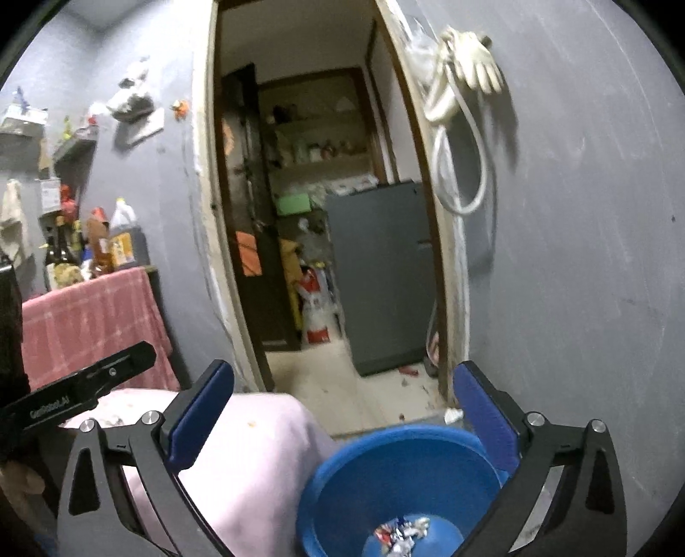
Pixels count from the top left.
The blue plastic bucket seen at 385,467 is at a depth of 35.6 cm.
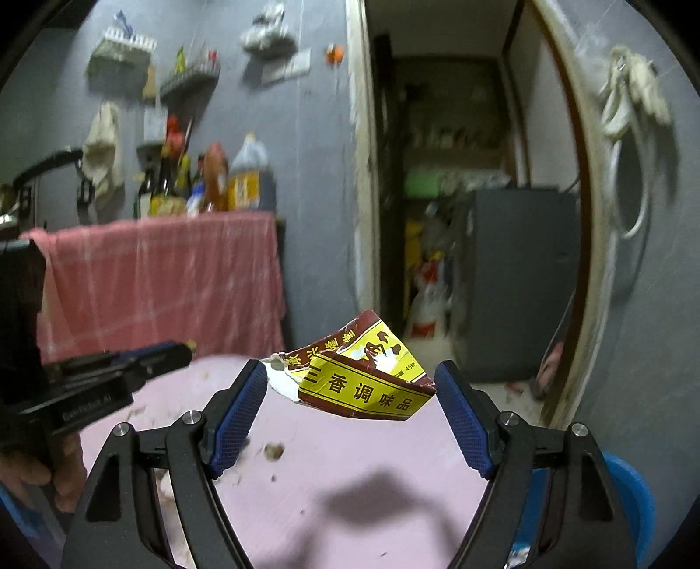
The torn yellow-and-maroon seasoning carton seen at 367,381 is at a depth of 10.6 cm.
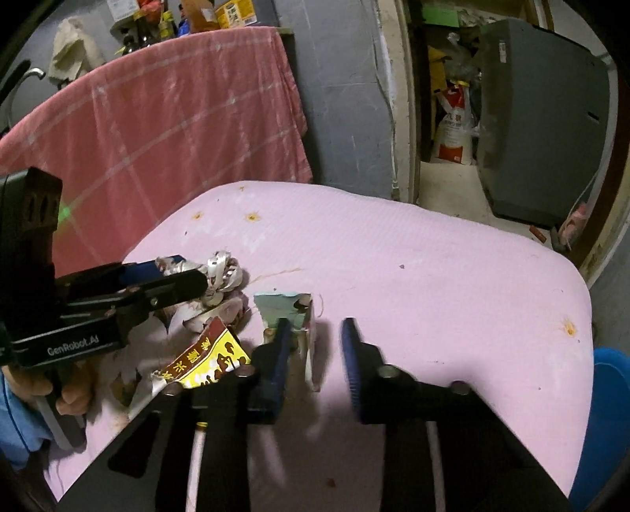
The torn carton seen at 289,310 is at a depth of 12.6 cm.
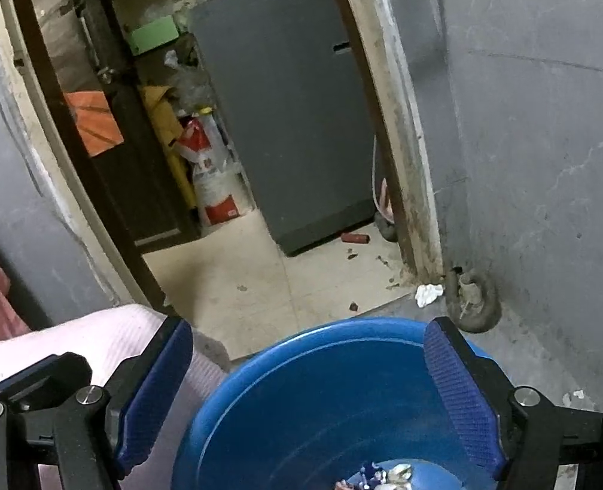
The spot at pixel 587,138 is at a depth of 36.8 cm.
